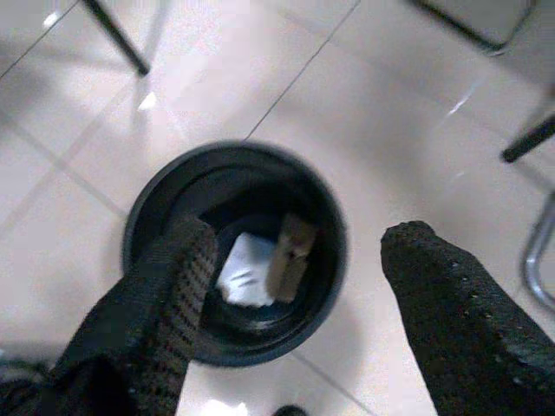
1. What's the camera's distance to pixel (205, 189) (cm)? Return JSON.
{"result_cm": 48.8}
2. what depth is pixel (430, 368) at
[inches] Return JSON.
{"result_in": 3.0}
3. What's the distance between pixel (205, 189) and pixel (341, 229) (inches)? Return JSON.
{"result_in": 8.0}
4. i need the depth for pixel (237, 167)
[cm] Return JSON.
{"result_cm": 45.2}
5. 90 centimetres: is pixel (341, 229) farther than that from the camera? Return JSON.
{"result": false}
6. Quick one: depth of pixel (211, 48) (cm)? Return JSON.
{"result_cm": 76.4}
